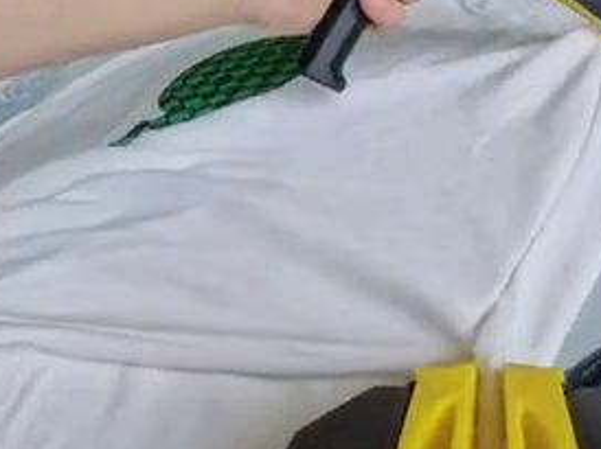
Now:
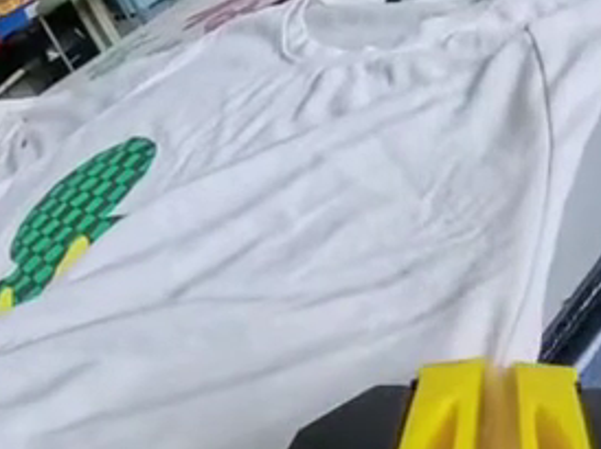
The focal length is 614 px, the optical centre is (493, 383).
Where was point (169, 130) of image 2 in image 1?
hidden
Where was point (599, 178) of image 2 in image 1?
out of view
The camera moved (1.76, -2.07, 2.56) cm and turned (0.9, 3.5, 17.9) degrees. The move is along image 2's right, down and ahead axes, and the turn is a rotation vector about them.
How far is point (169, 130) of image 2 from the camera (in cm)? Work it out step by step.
In image 1: hidden, so can't triangulate
Depth by eye ≈ 38.1 cm
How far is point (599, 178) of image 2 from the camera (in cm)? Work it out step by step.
In image 1: out of view, so can't triangulate
Depth by eye ≈ 23.6 cm
